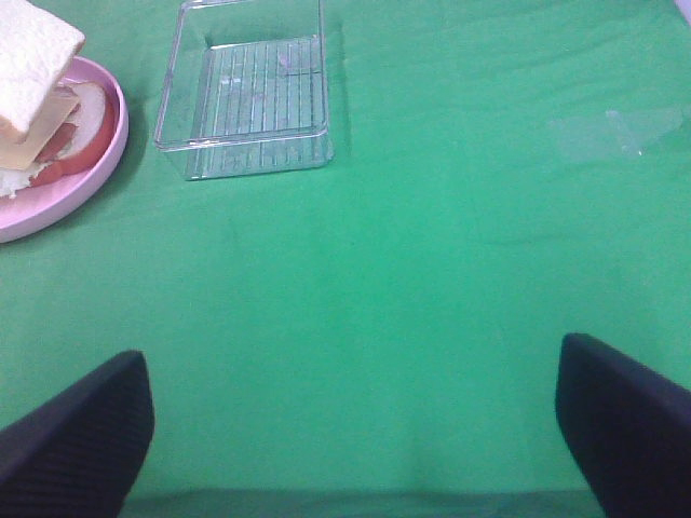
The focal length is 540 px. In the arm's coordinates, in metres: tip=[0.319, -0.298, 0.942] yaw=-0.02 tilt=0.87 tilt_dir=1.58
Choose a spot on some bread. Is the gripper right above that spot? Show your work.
Bread: pixel (39, 43)
Spot straight below the gripper: (348, 476)
Error right in the picture ~ -0.221 m
Error up in the picture ~ 0.286 m
Picture right, in the arm's axes = (cos(yaw), sin(yaw)) = (cos(-0.02), sin(-0.02)) = (1.000, -0.020)
Picture up, in the arm's axes = (-sin(yaw), cos(yaw)) = (0.020, 1.000)
Move = error right * picture right + error up * picture up = -0.221 * (1.000, -0.020) + 0.286 * (0.020, 1.000) = (-0.215, 0.290) m
Target = tip + move = (0.319, -0.298) + (-0.215, 0.290) = (0.104, -0.008) m
Distance to move = sqrt((-0.215)**2 + 0.290**2) = 0.361 m
Lined up (within 0.02 m)? 0.361 >= 0.02, so no
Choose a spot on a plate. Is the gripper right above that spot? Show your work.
Plate: pixel (37, 207)
Spot straight below the gripper: (348, 476)
Error right in the picture ~ -0.242 m
Error up in the picture ~ 0.199 m
Picture right, in the arm's axes = (cos(yaw), sin(yaw)) = (cos(-0.02), sin(-0.02)) = (1.000, -0.020)
Picture up, in the arm's axes = (-sin(yaw), cos(yaw)) = (0.020, 1.000)
Move = error right * picture right + error up * picture up = -0.242 * (1.000, -0.020) + 0.199 * (0.020, 1.000) = (-0.238, 0.204) m
Target = tip + move = (0.319, -0.298) + (-0.238, 0.204) = (0.081, -0.094) m
Distance to move = sqrt((-0.238)**2 + 0.204**2) = 0.313 m
Lined up (within 0.02 m)? 0.313 >= 0.02, so no
